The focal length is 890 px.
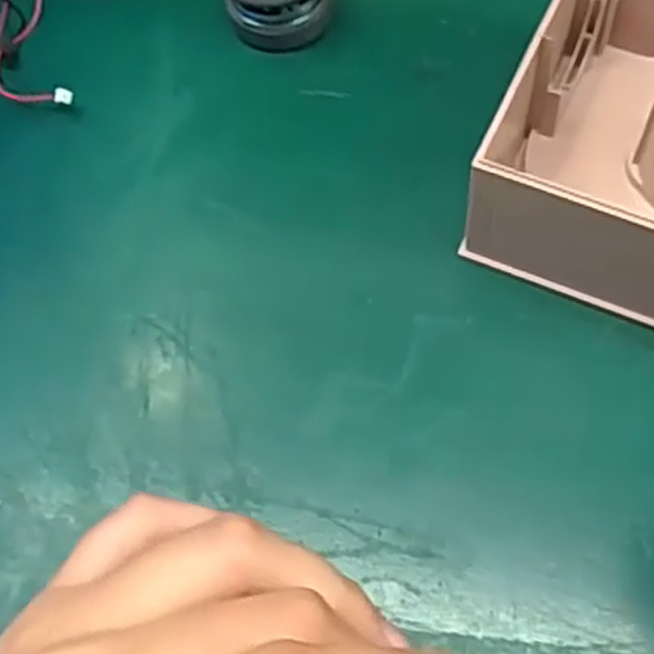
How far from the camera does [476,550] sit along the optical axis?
0.247 m

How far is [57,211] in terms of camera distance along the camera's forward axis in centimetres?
31.2

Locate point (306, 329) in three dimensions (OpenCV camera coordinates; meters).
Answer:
(-0.006, 0.001, 0.279)

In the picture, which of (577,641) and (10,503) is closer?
(577,641)

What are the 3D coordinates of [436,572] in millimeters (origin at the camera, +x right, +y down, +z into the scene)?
(30, 68, 246)

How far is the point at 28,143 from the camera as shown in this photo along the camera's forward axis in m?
0.318

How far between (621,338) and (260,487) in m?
0.120

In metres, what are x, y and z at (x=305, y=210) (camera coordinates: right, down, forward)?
(-0.007, -0.039, 0.295)

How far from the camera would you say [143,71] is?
326mm

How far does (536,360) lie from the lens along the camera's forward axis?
273 mm

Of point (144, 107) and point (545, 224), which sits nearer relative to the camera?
point (545, 224)

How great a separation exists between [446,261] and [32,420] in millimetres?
142

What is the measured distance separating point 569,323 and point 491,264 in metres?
0.031

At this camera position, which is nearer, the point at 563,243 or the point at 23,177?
the point at 563,243

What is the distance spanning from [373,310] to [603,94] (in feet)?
0.351

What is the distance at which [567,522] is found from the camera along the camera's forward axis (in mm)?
249

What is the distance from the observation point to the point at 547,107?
27.6 cm

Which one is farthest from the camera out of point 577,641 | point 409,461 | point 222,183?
point 222,183

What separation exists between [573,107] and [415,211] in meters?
0.064

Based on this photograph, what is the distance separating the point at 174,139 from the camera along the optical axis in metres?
0.312

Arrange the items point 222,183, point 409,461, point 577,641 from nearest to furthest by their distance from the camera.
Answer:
point 577,641 < point 409,461 < point 222,183

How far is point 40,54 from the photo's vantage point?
1.086 feet

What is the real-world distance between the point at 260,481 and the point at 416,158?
0.122 metres
